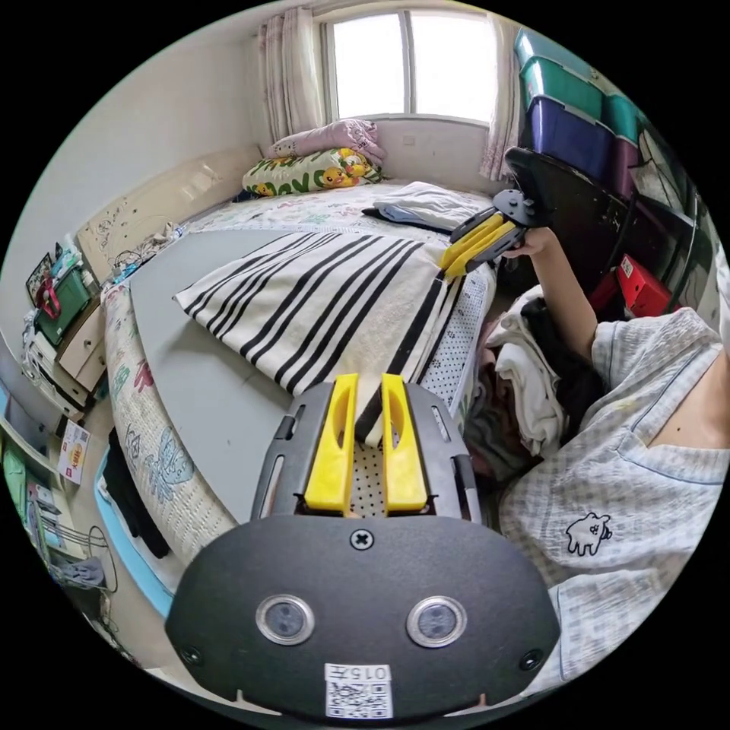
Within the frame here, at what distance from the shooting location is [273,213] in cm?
115.3

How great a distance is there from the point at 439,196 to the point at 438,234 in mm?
359

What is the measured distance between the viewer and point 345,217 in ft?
3.065

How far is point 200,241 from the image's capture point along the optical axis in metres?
1.040

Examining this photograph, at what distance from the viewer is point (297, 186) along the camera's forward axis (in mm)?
1604

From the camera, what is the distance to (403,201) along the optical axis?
83.4 centimetres

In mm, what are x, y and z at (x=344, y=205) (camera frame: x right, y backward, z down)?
(-147, -1099, -1039)

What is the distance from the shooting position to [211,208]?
6.240 ft

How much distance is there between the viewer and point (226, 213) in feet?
5.087

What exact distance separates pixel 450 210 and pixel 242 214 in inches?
65.42

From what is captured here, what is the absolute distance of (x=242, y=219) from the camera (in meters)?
1.195

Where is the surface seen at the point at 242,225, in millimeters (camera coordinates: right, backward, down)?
(-830, -1072, -968)

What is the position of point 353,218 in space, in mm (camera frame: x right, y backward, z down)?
(-72, -913, -768)

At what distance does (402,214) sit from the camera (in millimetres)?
827
